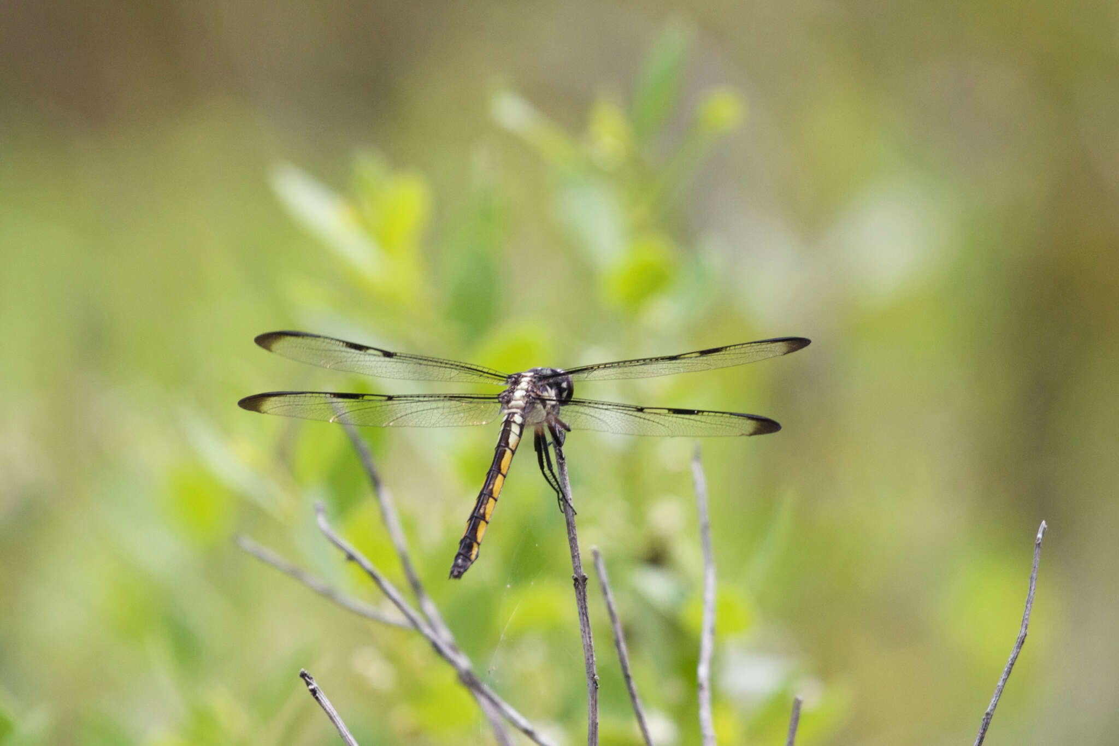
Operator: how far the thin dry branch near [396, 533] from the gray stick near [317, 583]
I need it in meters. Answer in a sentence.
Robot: The distance separating the thin dry branch near [396, 533] and the gray stick near [317, 583] is roughly 0.022 meters.
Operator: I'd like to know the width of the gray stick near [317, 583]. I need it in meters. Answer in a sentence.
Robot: The true width of the gray stick near [317, 583] is 0.002 meters.
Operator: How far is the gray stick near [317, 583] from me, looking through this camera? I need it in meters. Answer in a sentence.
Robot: From where the picture was taken, the gray stick near [317, 583] is about 0.224 meters away.
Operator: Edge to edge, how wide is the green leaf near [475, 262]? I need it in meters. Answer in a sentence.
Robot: Edge to edge, the green leaf near [475, 262] spans 0.011 meters.
